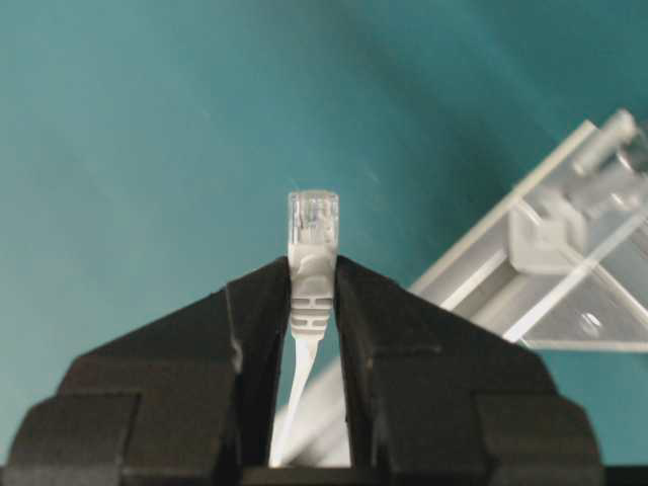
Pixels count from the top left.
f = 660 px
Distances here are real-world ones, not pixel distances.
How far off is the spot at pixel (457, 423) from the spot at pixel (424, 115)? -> 170 mm.
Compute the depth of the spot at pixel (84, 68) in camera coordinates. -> 250 mm.
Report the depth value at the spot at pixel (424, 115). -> 227 mm.
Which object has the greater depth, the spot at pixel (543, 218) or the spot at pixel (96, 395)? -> The spot at pixel (543, 218).
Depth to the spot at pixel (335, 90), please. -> 233 mm.
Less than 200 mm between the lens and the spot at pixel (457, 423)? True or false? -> True.
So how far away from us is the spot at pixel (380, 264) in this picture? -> 222 mm.
